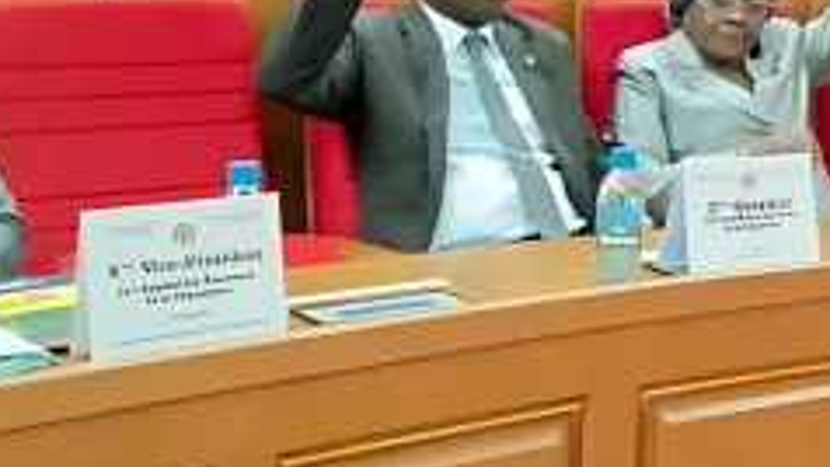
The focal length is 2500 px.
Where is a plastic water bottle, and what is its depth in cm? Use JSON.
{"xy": [619, 221], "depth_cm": 343.4}
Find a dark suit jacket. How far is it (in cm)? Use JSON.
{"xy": [413, 99], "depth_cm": 426.2}
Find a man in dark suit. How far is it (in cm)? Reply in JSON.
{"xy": [441, 74], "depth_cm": 430.1}
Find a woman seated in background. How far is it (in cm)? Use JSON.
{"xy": [755, 47], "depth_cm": 463.6}
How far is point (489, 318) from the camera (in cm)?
309.9
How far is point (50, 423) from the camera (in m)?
2.846
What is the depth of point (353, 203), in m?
4.295
